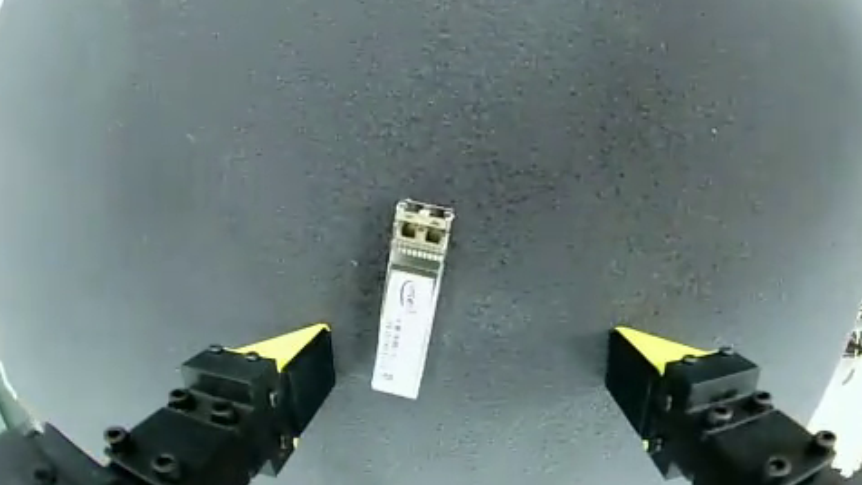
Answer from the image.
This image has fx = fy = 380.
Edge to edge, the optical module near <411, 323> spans 0.5 in.
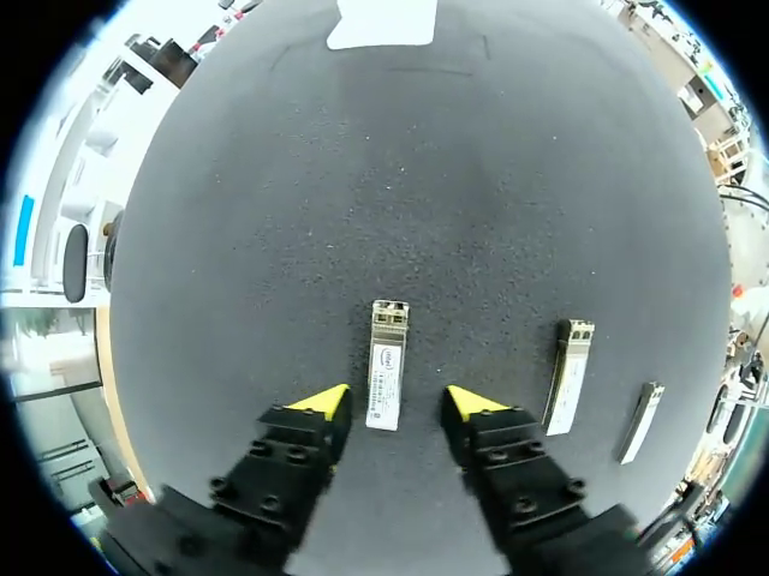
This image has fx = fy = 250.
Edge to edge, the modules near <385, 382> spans 0.5 in.
